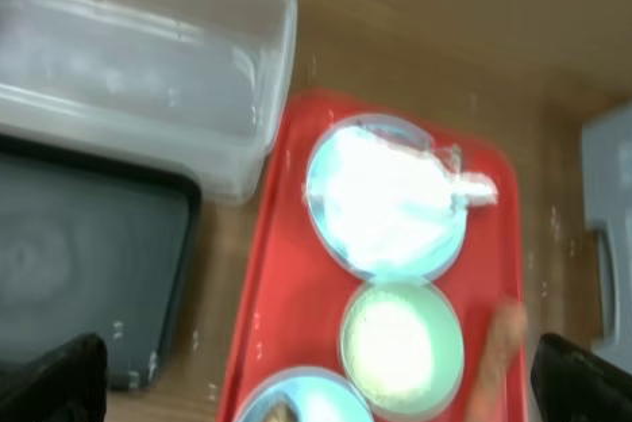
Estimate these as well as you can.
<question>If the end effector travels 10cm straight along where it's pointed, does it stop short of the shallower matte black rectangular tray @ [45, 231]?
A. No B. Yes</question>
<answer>B</answer>
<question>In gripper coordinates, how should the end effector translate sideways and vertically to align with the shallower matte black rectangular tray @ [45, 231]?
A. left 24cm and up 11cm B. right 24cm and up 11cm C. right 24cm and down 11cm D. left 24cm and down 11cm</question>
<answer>D</answer>
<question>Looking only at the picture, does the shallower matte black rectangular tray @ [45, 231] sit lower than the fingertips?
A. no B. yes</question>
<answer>A</answer>
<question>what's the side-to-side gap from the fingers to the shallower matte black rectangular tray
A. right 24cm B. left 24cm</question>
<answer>B</answer>
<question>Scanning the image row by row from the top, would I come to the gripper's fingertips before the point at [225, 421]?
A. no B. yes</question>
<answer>B</answer>
